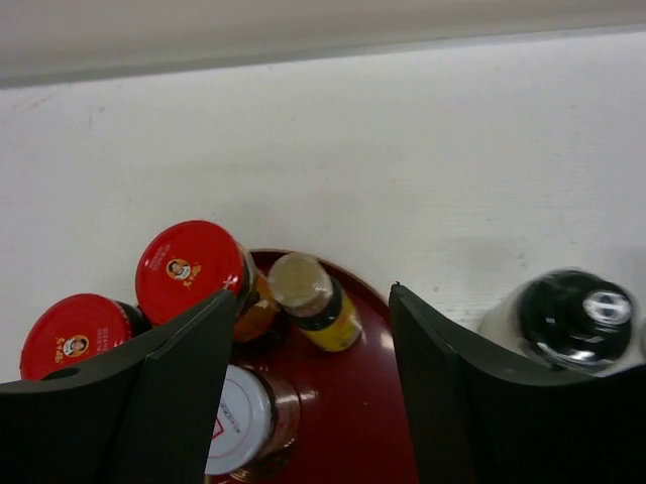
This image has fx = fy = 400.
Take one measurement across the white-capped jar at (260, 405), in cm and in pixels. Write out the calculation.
Real span ≈ 6.1 cm
Opposite edges: (248, 463), (267, 373)
Span in the image = √((267 − 248)² + (463 − 373)²) = 92 px
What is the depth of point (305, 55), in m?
0.458
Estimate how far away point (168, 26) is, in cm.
46.8
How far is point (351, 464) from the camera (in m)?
0.301
